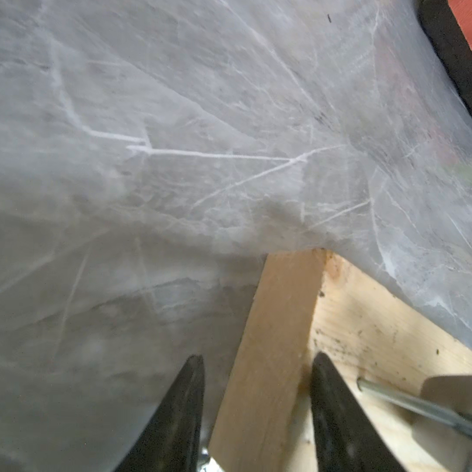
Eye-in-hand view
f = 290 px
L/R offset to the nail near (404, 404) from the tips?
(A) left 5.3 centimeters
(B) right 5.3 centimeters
B
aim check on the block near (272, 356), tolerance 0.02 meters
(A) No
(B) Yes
B
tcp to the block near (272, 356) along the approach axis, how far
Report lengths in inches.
0.4 inches
